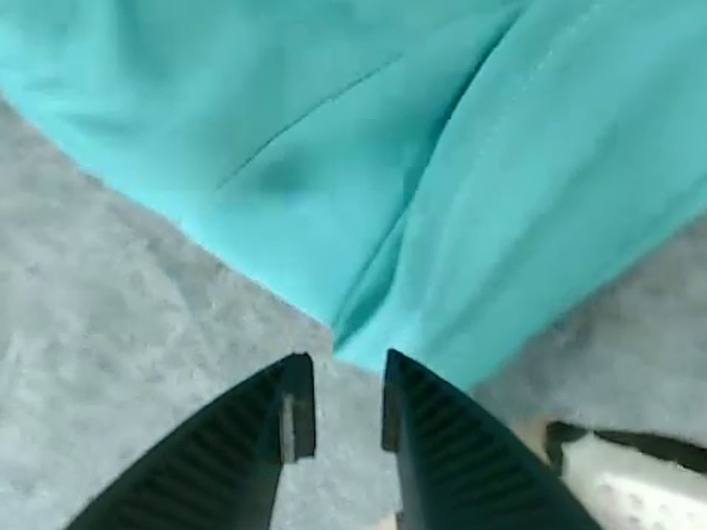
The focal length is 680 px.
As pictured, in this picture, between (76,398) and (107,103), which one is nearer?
(107,103)

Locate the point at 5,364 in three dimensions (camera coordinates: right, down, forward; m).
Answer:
(-0.088, 0.025, 0.171)

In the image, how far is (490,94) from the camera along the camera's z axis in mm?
139

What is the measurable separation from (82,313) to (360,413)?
74mm

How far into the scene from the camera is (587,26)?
134mm

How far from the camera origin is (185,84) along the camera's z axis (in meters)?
0.130

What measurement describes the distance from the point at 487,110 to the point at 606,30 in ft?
0.089

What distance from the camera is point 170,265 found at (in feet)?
0.523

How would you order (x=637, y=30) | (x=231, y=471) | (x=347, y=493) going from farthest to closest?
1. (x=347, y=493)
2. (x=637, y=30)
3. (x=231, y=471)

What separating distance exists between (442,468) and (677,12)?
0.331ft

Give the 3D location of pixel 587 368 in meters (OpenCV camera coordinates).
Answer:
(0.060, 0.027, 0.177)

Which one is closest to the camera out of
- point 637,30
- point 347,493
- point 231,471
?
point 231,471

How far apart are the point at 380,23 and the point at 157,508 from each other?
9.3 cm

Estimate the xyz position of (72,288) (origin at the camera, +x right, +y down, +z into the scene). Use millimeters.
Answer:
(-67, 5, 160)

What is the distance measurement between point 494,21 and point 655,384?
106 millimetres

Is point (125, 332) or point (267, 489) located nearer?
point (267, 489)

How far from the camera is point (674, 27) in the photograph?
0.449 feet

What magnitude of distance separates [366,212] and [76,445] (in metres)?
0.108

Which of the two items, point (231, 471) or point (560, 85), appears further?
point (560, 85)

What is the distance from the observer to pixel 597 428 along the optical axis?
18.4 centimetres

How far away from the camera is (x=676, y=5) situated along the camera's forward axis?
134 millimetres

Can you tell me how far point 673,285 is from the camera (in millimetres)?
169

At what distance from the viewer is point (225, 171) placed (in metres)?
0.141
